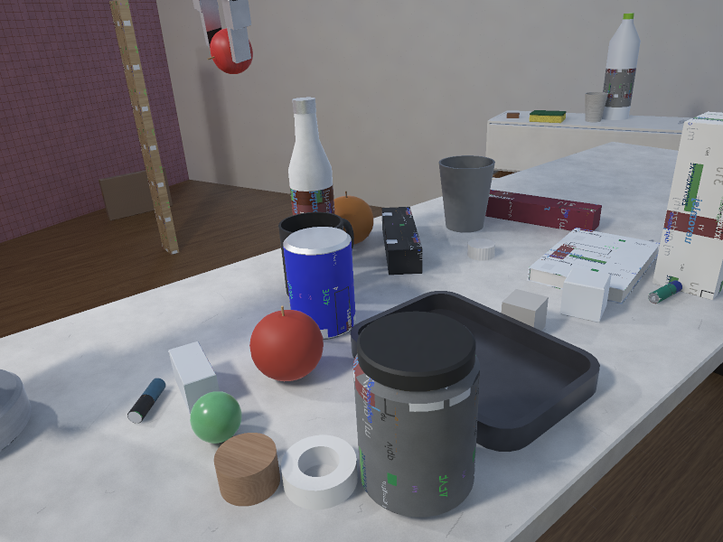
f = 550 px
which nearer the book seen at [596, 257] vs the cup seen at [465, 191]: The book.
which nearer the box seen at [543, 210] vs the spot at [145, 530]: The spot at [145, 530].
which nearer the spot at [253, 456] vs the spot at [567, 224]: The spot at [253, 456].
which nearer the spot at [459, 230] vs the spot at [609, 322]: The spot at [609, 322].
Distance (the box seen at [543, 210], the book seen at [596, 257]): 0.177 m.
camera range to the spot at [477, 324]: 0.619 m.
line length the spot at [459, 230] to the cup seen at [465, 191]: 0.071 m.
